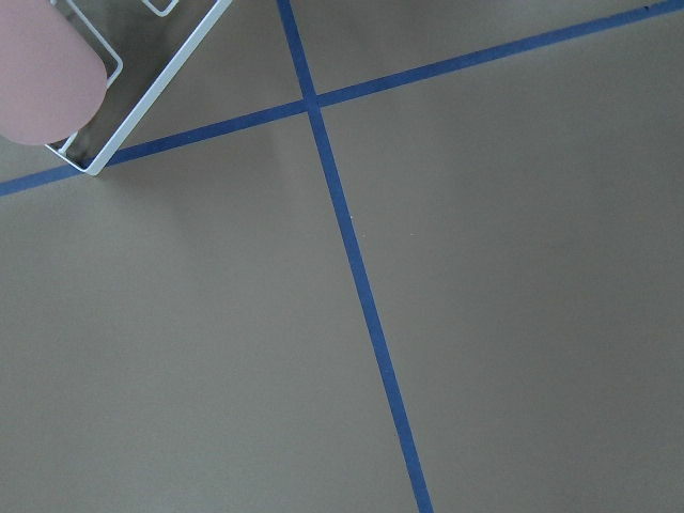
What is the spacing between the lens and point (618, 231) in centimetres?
36.7

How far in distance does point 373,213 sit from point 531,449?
0.21 m

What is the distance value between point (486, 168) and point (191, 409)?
279 mm

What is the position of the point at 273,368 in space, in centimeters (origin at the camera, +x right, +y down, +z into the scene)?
(-5.0, 7.9, 36.1)

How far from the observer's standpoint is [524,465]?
14.13 inches

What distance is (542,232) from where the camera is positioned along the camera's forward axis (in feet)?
1.20

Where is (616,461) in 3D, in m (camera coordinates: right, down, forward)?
(0.198, 0.146, 0.359)

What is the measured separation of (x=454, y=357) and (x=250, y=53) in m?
0.27

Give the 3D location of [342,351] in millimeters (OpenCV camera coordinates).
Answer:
(0, 67, 362)

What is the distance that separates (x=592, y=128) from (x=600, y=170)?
0.03 meters

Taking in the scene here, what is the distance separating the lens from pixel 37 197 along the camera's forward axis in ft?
1.20

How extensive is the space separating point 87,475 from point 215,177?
0.23 m

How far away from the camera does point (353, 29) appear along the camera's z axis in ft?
1.22

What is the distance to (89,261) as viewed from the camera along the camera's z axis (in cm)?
36.3

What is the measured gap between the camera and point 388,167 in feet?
1.21

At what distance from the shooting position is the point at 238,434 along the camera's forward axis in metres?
0.36

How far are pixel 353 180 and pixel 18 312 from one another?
0.861 feet

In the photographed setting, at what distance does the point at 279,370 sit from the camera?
36.1 centimetres
